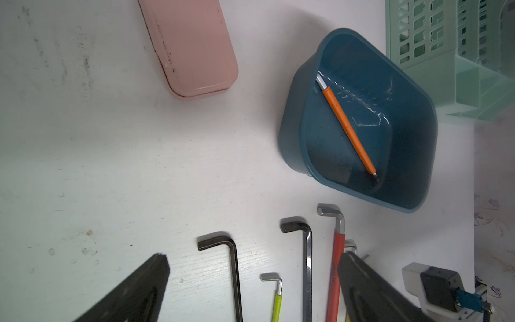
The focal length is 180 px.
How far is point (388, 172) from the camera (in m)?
0.311
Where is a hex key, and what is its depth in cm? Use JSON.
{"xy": [217, 240], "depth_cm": 20.1}
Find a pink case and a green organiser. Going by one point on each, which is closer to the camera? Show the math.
Pink case: pixel (186, 27), depth ≈ 16.7 cm
Green organiser: pixel (451, 39), depth ≈ 25.6 cm
Depths: 16.7 < 25.6
Answer: pink case
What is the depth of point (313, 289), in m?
0.265
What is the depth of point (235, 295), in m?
0.214
